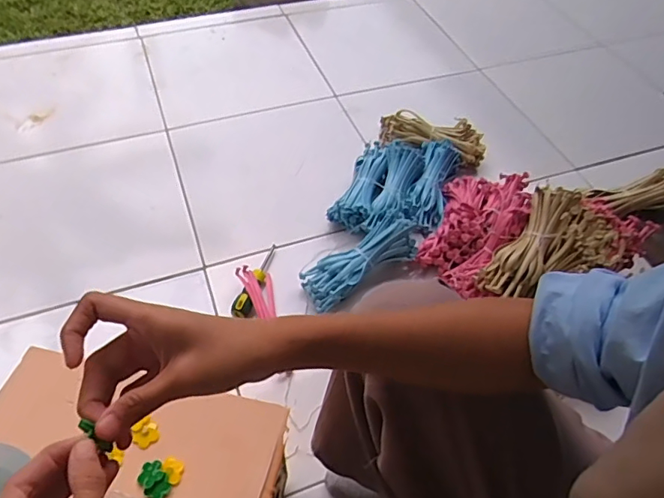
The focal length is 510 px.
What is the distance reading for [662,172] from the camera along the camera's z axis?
2.861ft

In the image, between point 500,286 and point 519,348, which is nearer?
point 519,348

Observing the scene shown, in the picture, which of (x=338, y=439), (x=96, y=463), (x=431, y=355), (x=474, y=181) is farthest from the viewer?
(x=474, y=181)

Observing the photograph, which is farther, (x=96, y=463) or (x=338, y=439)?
(x=338, y=439)

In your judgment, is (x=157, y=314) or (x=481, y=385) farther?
(x=481, y=385)

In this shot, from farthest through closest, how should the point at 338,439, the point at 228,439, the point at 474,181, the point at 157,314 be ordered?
the point at 474,181 > the point at 338,439 > the point at 228,439 > the point at 157,314

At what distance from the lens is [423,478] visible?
0.412m

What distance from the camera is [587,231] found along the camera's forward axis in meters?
0.718

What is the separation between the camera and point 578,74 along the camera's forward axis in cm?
128.4

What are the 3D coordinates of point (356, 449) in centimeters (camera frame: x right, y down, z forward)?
(2.7, 22.2, 56.5)

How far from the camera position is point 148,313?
30.1 centimetres

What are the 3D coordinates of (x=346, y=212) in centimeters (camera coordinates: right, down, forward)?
(2.5, -6.3, 88.7)

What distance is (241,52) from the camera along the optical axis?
1292 millimetres

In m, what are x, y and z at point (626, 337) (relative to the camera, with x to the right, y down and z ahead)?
(0.164, 0.050, 0.284)

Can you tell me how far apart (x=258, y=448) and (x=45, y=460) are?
0.722 feet

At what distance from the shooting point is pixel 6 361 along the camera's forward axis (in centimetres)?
72.7

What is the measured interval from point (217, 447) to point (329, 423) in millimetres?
143

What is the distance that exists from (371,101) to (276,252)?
502mm

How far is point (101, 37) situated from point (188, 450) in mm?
1117

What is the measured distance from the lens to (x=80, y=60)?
3.954 ft

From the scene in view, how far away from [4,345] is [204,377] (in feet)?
1.926

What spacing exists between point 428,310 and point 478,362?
0.157 feet

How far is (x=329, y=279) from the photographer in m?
0.814
